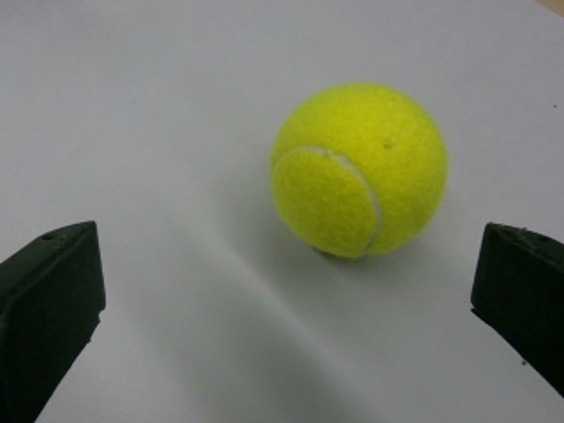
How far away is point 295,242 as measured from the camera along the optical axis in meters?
0.17

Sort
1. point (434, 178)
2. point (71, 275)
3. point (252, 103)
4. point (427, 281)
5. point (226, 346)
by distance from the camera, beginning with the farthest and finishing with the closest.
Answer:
point (252, 103)
point (427, 281)
point (226, 346)
point (434, 178)
point (71, 275)

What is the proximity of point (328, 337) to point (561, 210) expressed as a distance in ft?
0.45

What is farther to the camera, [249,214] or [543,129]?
[543,129]

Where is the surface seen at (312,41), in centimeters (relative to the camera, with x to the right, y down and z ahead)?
(1.8, -9.9, 22.4)

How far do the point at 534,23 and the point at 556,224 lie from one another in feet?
0.45

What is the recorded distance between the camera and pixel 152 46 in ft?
0.69

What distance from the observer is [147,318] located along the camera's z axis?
155 mm

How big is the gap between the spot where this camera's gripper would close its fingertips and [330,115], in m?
0.04

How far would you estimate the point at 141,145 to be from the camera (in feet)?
0.61

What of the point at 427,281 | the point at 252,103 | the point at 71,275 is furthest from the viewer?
the point at 252,103

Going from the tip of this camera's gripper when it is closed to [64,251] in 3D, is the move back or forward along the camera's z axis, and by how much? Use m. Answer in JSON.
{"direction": "back", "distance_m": 0.041}

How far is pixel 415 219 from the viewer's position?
131mm

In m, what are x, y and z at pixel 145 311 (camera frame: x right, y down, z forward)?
(-0.057, 0.042, 0.156)

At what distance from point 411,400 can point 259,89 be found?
164 millimetres

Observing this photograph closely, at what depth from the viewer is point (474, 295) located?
0.09 metres

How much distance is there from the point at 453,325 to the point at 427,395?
3.2 centimetres

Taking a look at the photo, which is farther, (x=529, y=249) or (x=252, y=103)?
(x=252, y=103)

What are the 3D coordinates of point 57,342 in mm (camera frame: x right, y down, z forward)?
(-41, 24, 67)

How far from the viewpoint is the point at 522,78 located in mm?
231

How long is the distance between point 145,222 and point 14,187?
65mm

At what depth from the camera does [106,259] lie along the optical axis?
16.2cm

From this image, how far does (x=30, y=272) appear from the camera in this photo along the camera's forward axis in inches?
2.45

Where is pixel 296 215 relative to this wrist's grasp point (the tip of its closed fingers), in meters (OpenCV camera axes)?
(0.004, -0.005, 0.026)

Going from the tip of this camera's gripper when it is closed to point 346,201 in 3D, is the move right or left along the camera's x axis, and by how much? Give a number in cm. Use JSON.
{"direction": "right", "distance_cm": 2.0}

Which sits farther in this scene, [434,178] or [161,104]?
[161,104]

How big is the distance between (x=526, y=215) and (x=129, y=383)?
0.647 feet
